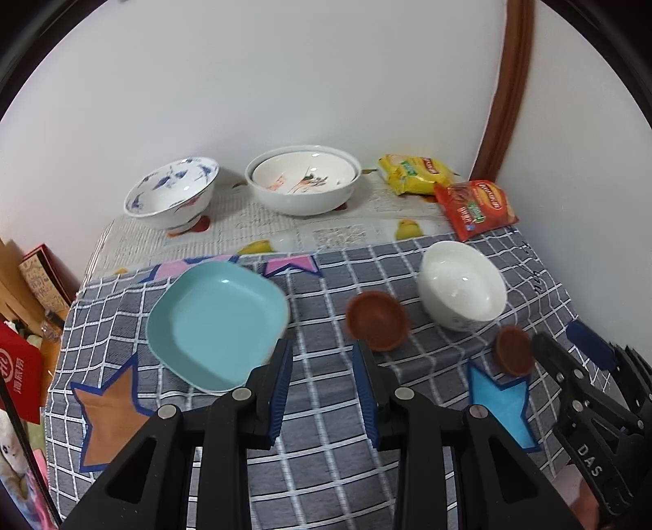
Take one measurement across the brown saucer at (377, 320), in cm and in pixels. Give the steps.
Real size ≈ 7.5 cm
Edge pixels: (348, 302), (406, 339)
Apparent size = √((406 − 348)² + (339 − 302)²) = 69 px
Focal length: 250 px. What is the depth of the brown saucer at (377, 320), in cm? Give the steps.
Distance from the camera = focal length × real size / apparent size = 250 × 7.5 / 69 = 27.2 cm
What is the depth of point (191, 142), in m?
0.38
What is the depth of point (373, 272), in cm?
34.0
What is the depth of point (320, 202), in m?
0.35
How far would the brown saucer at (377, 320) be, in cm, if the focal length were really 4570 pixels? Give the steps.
Distance from the camera = focal length × real size / apparent size = 4570 × 7.5 / 69 = 496.7 cm
